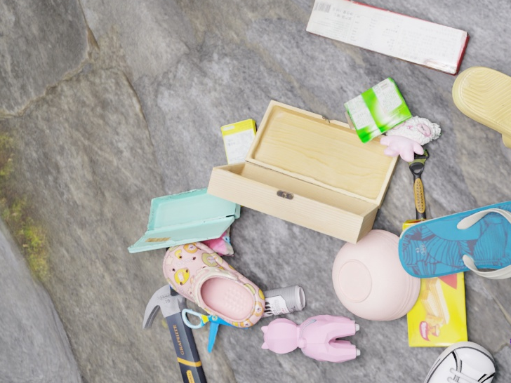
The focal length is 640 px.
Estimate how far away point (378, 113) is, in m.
1.055
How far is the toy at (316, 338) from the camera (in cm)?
105.1
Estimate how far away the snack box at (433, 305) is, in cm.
103.2
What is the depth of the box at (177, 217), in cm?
111.9
